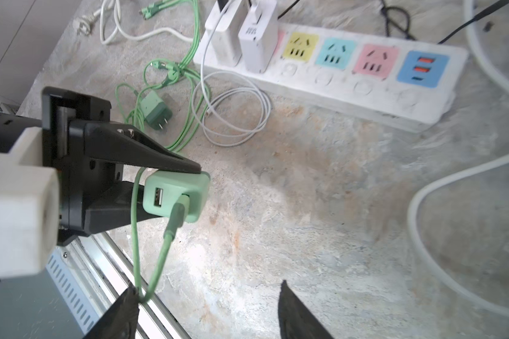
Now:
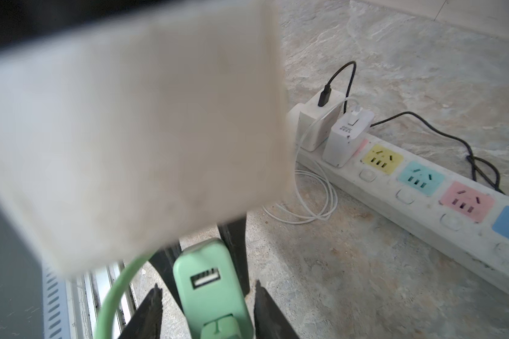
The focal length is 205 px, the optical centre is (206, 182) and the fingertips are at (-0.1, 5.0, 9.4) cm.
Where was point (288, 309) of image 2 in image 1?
[249, 216]
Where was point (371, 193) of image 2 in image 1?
[294, 87]
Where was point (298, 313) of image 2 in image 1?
[257, 217]
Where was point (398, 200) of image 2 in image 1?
[318, 85]
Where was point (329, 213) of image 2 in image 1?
[264, 122]
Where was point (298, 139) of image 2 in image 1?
[217, 59]
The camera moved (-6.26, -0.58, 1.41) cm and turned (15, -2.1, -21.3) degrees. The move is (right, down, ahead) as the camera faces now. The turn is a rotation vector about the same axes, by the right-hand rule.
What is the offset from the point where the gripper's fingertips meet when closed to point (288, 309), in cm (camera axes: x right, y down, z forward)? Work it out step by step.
Same point in image 1: (249, 216)
Lens distortion: small
Corrected for the turn = (249, 216) rotated by (-15, 2.1, 21.3) degrees = (234, 291)
Shift in x = 234 − 288 = -54 px
Pixels from centre = 234 − 206 = 28 px
Depth = (focal length × move right − pixels from centre × move ahead) ÷ shift = (205 × (-6.26) − 28 × 1.41) ÷ (-54) = (-1283.3 − 39.48) ÷ (-54) = -1322.78 ÷ (-54) = 24.5 cm
Right of the camera ≈ 9.8 cm
Down from the camera ≈ 14.1 cm
From the fingertips = (right, down, depth) − fingertips = (9.8, 14.1, 24.5) − (-0.1, 5.0, 9.4) = (9.9, 9.1, 15.1) cm
If I closed now, would that point be between the fingertips? no
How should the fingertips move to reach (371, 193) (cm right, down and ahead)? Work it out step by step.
Same point in image 1: (294, 87)
Lens distortion: small
Corrected for the turn = (294, 87) rotated by (-15, 2.1, 21.3) degrees = (315, 181)
Shift in x = 315 − 371 = -56 px
Pixels from centre = 315 − 206 = 109 px
Depth = (focal length × move right − pixels from centre × move ahead) ÷ shift = (205 × (-6.26) − 109 × 1.41) ÷ (-56) = (-1283.3 − 153.69) ÷ (-56) = -1436.99 ÷ (-56) = 25.7 cm
Right of the camera ≈ 20.7 cm
Down from the camera ≈ 1.2 cm
From the fingertips = (right, down, depth) − fingertips = (20.7, 1.2, 25.7) − (-0.1, 5.0, 9.4) = (20.8, -3.8, 16.3) cm
If I closed now, would that point be between the fingertips? no
